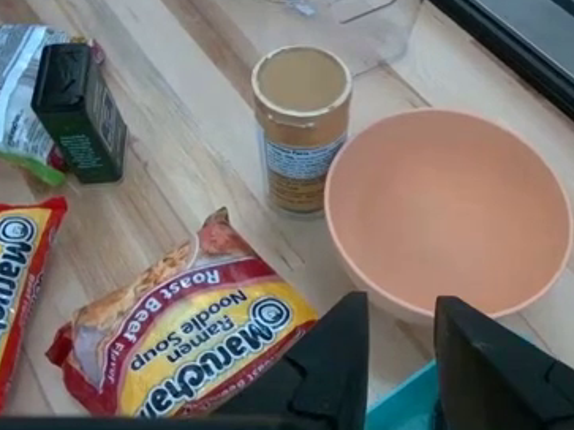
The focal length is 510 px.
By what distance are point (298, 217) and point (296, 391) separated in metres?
0.313

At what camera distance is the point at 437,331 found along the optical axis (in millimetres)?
95

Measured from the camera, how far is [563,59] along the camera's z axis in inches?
68.37

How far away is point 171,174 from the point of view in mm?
406

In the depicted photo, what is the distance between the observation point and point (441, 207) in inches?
14.15

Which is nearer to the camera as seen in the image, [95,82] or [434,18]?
[95,82]

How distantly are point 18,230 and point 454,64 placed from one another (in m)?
0.375

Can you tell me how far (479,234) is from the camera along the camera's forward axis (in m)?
0.345

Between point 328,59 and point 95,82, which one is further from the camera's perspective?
point 95,82

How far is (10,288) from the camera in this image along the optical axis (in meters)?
0.321

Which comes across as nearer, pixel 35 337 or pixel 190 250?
pixel 190 250

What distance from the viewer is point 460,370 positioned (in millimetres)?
81

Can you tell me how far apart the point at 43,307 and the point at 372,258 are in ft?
0.705

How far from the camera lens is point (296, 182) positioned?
33.7 centimetres

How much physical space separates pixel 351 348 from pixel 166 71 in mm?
429

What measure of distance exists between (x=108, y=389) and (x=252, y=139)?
21.7cm

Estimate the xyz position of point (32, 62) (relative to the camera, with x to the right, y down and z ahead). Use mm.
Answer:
(-176, -107, 389)

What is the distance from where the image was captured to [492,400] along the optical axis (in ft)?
0.225

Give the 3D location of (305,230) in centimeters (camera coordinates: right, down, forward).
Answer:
(1.5, 1.1, 37.5)

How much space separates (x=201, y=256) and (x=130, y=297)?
4.5 cm

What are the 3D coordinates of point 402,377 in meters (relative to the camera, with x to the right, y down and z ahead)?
(0.073, 0.103, 0.316)

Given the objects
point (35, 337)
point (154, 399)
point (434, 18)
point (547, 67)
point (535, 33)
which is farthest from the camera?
point (535, 33)

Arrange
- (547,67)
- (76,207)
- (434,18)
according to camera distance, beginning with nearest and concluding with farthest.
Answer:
(76,207)
(547,67)
(434,18)
